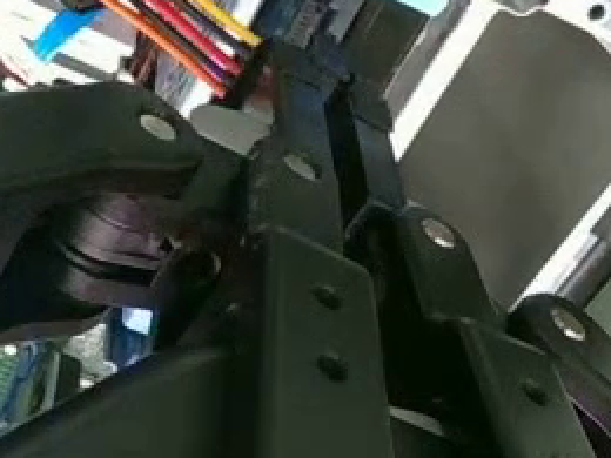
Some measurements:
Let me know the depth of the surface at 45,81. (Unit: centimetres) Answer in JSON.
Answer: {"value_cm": 27}
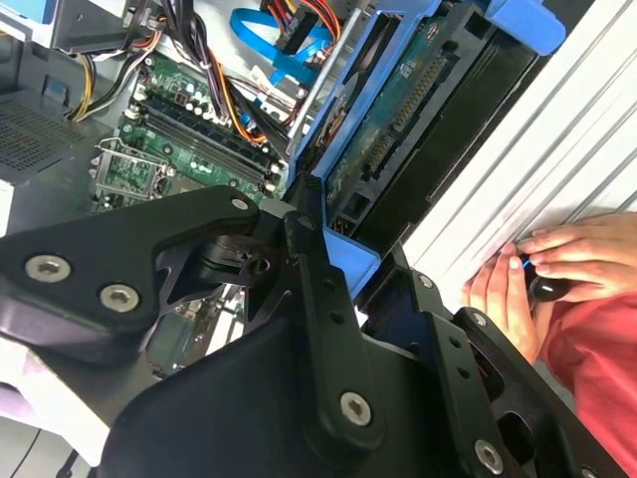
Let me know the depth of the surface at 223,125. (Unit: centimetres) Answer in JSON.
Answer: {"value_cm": 38}
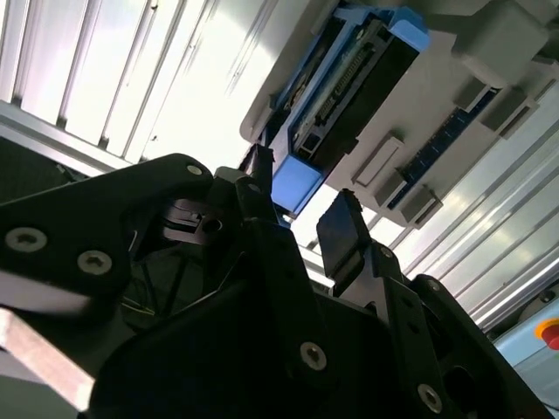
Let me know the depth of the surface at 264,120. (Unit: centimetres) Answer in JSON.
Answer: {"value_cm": 29}
